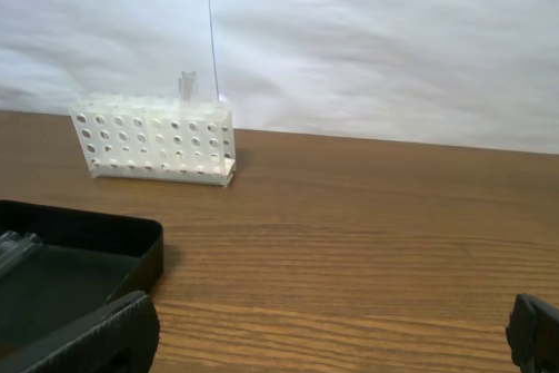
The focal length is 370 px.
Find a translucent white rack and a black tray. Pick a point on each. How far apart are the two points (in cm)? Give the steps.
Translucent white rack: pixel (157, 138), depth ~ 44.1 cm
Black tray: pixel (97, 261), depth ~ 34.1 cm
Offset in the image plane ~ 13.3 cm
Depth offset = 44.1 - 34.1 = 10.0 cm
Distance = sqrt(offset in the image plane**2 + depth offset**2) = sqrt(13.3**2 + 10.0**2) = 16.6 cm
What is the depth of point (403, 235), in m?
0.411
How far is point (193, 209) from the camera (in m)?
0.425
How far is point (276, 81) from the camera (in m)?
0.590
